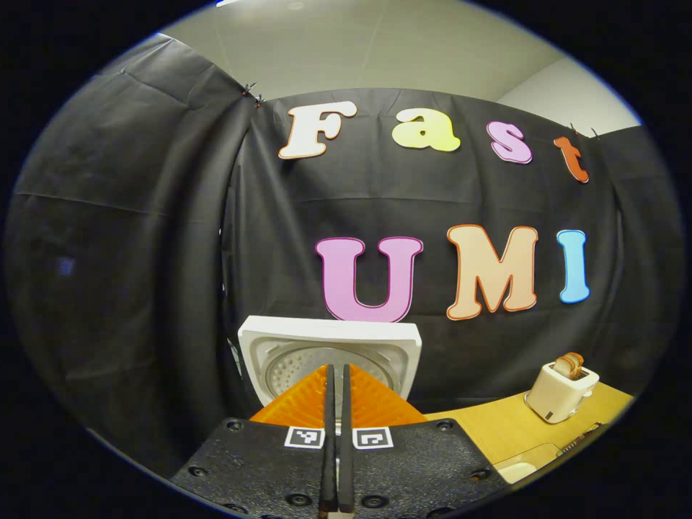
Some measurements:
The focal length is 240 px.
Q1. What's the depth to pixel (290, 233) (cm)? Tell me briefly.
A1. Seen from the camera, pixel (290, 233) lies at a depth of 69.1 centimeters.

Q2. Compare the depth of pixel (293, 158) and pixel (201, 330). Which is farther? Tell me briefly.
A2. Of pixel (293, 158) and pixel (201, 330), the one with the larger depth is pixel (293, 158).

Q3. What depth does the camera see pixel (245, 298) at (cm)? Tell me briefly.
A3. Along the camera's viewing axis, pixel (245, 298) is 61.1 centimeters out.

